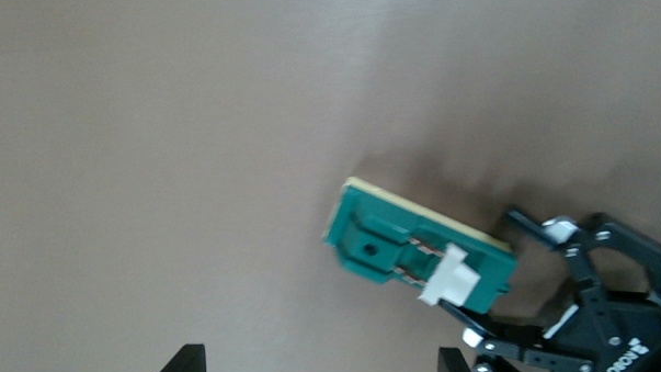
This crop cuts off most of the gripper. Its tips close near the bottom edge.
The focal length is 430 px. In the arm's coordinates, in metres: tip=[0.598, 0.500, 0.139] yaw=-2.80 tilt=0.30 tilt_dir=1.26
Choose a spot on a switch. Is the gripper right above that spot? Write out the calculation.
Switch: pixel (416, 252)
Where the gripper would land: (364, 246)
Gap right in the image ≈ 0.031 m
Gap up in the image ≈ -0.009 m
Image right, in the arm's axes = (cos(yaw), sin(yaw)) = (cos(-2.80), sin(-2.80)) = (-0.942, -0.335)
Image up, in the arm's axes = (-sin(yaw), cos(yaw)) = (0.335, -0.942)
Move = gap right × image right + gap up × image up = 0.031 × (-0.942, -0.335) + (-0.009) × (0.335, -0.942) = (-0.032, -0.002) m
Goal = tip + move = (0.598, 0.500) + (-0.032, -0.002) = (0.566, 0.498) m
Length of the move = √((-0.032)² + (-0.002)²) = 0.032 m
Lined up (within 0.02 m)? 0.032 ≥ 0.02, so no
